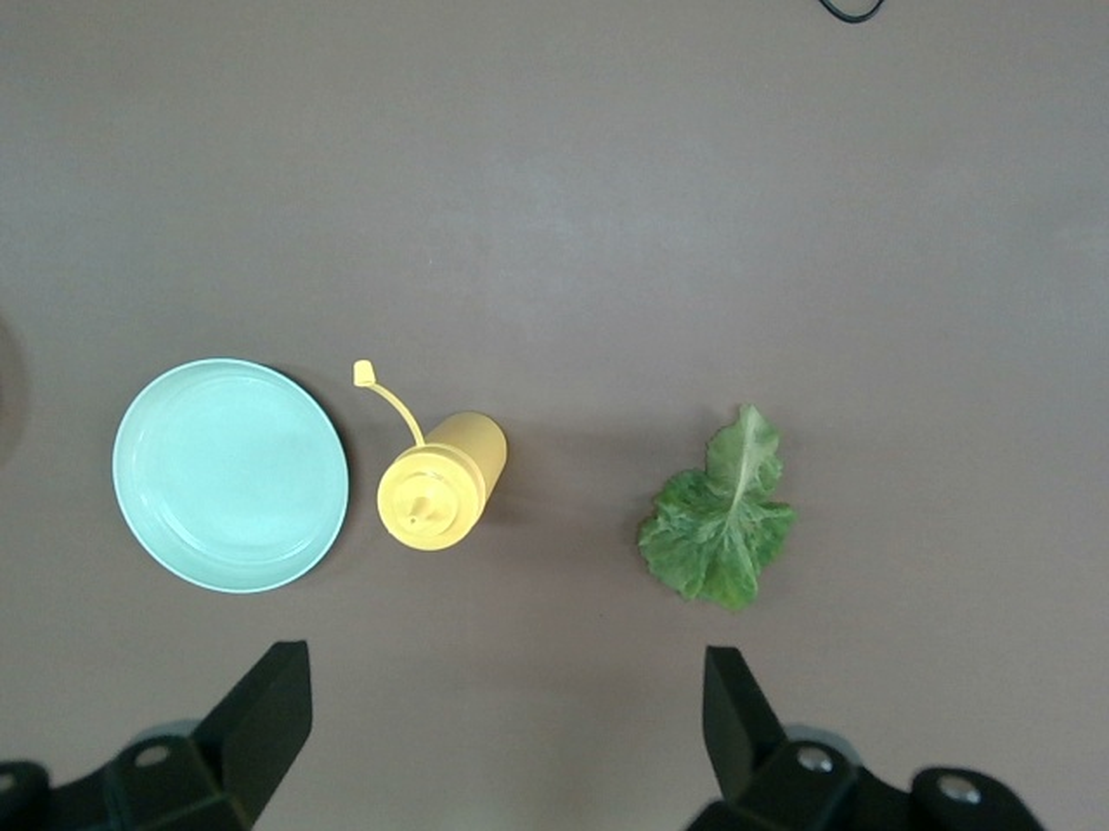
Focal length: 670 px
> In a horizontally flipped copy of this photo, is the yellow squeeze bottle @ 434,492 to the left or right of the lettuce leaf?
right
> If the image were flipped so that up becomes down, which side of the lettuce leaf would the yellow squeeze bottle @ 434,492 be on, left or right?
left
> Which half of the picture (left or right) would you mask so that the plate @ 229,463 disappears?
left
